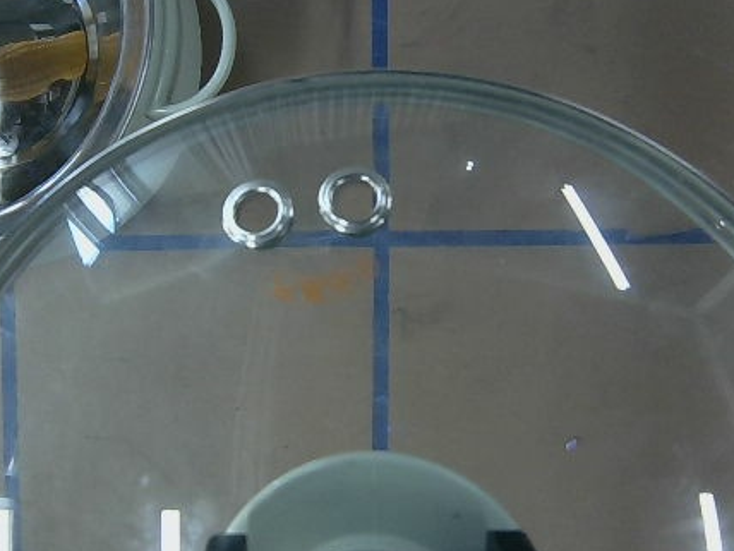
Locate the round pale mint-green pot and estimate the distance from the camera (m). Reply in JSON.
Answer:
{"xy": [184, 28], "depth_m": 0.399}

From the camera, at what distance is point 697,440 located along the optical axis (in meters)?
0.517

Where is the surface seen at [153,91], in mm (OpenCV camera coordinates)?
(-102, -88, 372)

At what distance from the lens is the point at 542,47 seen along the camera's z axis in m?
0.496

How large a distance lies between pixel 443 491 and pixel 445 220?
340mm

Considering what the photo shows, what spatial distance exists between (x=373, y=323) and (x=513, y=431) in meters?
0.114

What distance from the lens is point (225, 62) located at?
1.273 ft

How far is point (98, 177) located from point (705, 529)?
46.9cm

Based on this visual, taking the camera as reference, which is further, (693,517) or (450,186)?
(693,517)

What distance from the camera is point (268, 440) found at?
0.429 m

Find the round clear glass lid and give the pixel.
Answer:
[441,318]

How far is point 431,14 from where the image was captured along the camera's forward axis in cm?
49.2

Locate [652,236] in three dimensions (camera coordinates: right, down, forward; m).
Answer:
(0.167, -0.023, 0.478)

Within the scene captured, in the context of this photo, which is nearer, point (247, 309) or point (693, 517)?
point (247, 309)

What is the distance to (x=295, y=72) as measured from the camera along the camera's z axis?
19.37 inches

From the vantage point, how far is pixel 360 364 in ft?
1.655

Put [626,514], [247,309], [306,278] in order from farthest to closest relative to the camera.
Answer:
1. [626,514]
2. [306,278]
3. [247,309]

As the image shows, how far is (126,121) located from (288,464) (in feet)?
0.707

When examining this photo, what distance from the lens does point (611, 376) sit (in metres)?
0.512
